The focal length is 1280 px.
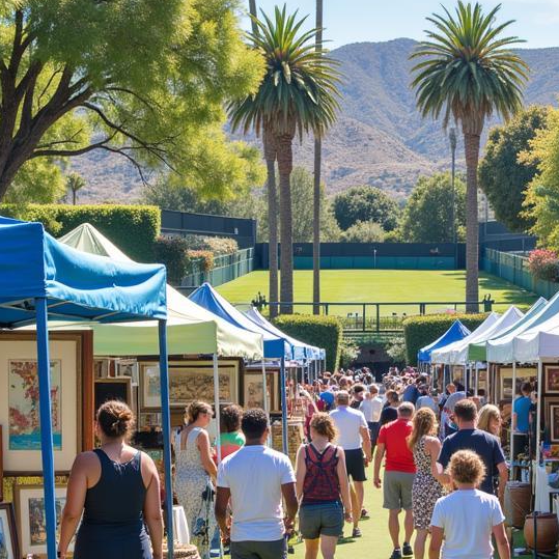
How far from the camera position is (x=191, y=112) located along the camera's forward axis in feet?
86.2

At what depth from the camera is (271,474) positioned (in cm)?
906

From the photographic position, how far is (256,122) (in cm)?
5739

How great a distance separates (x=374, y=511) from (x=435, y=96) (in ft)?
122

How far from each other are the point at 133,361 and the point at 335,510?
6.91 m

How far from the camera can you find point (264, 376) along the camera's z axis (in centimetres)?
1890

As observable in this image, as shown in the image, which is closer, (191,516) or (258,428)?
(258,428)

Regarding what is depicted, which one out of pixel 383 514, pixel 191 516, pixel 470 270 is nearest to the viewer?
pixel 191 516

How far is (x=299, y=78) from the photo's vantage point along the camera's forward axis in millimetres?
56632

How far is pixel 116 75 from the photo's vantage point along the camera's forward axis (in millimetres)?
24293

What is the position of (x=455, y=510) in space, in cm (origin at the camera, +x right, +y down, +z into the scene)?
(112, 147, 809)

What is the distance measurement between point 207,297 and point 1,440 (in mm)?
10075

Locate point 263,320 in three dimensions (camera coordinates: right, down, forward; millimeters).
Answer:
(-272, 737, 22809)

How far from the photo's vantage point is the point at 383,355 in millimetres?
60710

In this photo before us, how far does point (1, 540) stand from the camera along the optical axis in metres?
8.15

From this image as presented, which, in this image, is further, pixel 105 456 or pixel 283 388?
pixel 283 388

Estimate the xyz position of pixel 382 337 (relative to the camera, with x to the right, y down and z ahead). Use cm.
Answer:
(503, 284, 6256)

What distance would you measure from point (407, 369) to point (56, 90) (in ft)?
88.2

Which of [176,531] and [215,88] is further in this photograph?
[215,88]

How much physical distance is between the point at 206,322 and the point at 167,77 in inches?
486

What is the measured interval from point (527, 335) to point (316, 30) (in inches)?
1695

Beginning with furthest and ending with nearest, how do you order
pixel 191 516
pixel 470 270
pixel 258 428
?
pixel 470 270 > pixel 191 516 > pixel 258 428

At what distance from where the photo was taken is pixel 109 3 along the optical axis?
24047mm
